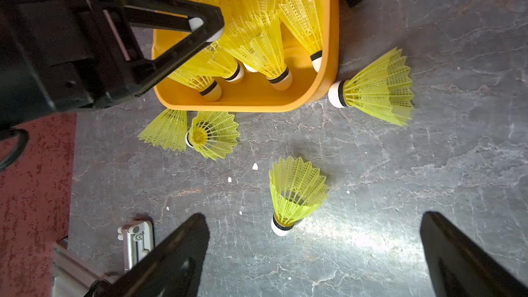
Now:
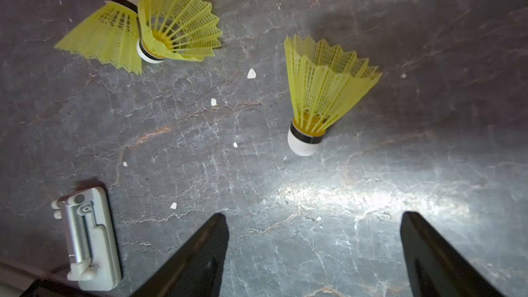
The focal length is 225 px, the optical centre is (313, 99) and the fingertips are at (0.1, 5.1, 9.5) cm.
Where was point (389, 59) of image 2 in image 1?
[340, 179]
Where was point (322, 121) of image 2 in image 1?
[290, 220]
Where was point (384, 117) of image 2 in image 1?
[334, 217]
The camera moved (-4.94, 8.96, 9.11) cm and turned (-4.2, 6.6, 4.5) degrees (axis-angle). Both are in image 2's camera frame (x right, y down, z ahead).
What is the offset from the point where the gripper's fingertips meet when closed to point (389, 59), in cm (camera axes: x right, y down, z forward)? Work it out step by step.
Same point in image 1: (340, 179)
Lens distortion: small, but non-square pixels can throw off triangulation
Depth ≈ 16.5 cm
Right of the camera ≈ 5.6 cm
Down from the camera ≈ -2.7 cm
Offset = (right, down, depth) - fingertips = (5.6, -2.7, 16.5) - (0.1, 5.1, 9.5) = (5.5, -7.8, 7.0) cm
Would the fingertips close on that exact spot? no
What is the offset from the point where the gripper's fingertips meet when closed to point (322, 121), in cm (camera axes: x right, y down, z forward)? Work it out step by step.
Same point in image 1: (290, 220)
Lens distortion: small, but non-square pixels can throw off triangulation
Depth ≈ 15.1 cm
Right of the camera = (x - centre x) * depth / focal length = (322 - 313) * 15.1 / 225 = 0.6 cm
Down from the camera = (y - centre y) * depth / focal length = (121 - 99) * 15.1 / 225 = 1.5 cm
Offset = (right, down, depth) - fingertips = (0.6, 1.5, 15.1) - (0.1, 5.1, 9.5) = (0.5, -3.6, 5.6) cm
Would the fingertips close on that exact spot? no
